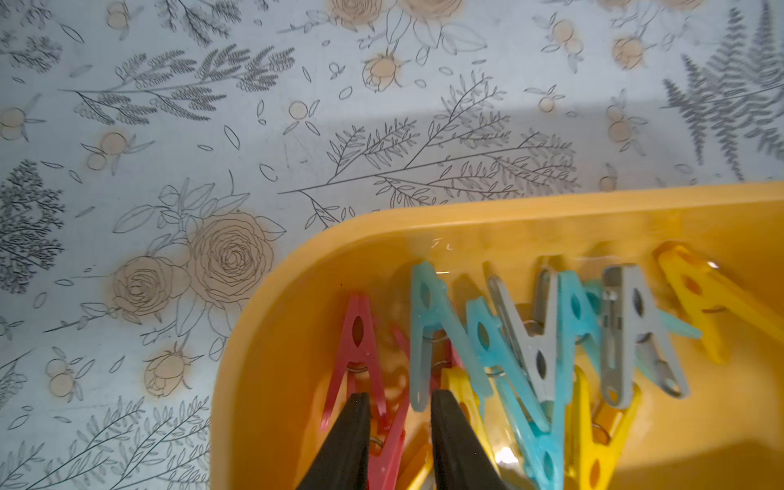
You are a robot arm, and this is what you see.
**From the gripper's fingertips, which is farther away: the red clothespin seen at (355, 353) or the centre-frame yellow-orange plastic tub seen at (703, 441)?**
The centre-frame yellow-orange plastic tub.

**Against the pink clothespin seen at (382, 463), is the red clothespin seen at (355, 353) down or up in the picture?**
Up.

**Compared to the pink clothespin seen at (382, 463), is the centre-frame yellow-orange plastic tub seen at (703, 441) more to the left or to the right in this photo?**
Right.

